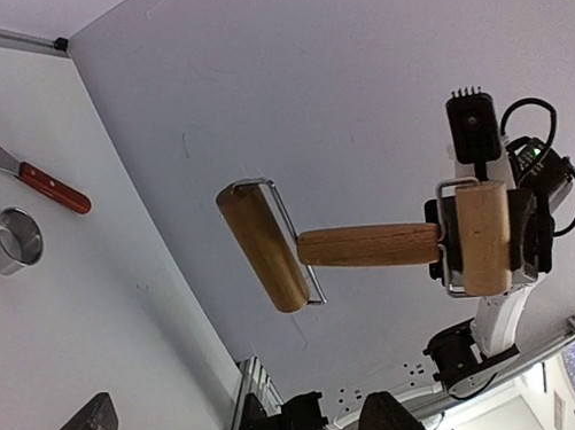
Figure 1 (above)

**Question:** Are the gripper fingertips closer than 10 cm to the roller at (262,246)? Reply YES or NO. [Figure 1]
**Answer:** NO

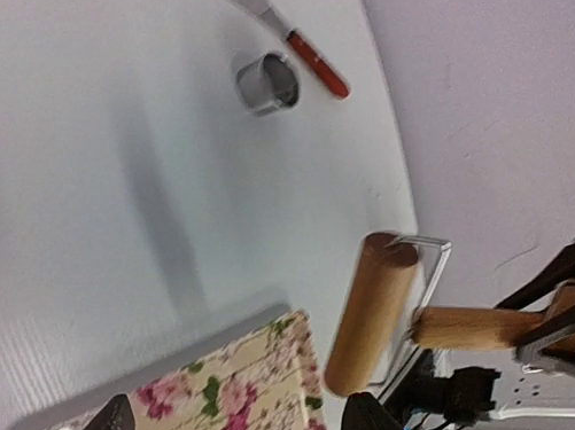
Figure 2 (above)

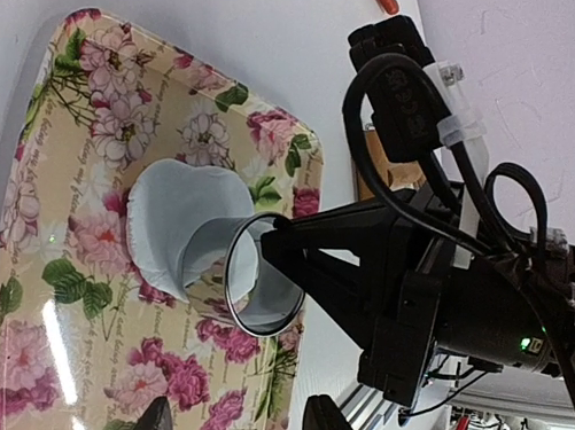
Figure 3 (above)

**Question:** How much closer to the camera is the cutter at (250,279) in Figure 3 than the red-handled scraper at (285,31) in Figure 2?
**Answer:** 24.4 cm

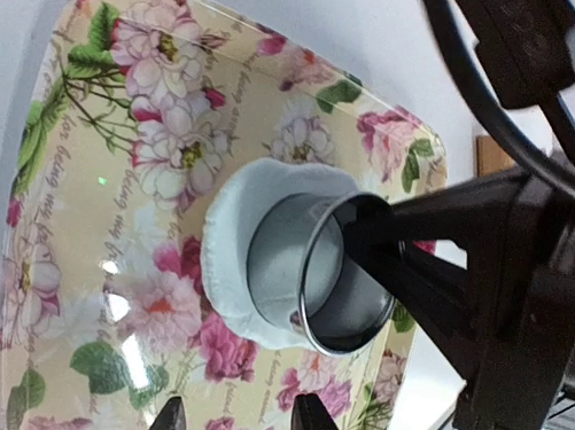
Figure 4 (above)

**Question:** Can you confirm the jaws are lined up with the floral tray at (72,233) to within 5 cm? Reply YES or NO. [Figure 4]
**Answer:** NO

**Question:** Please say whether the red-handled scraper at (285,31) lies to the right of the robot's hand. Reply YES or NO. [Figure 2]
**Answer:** YES

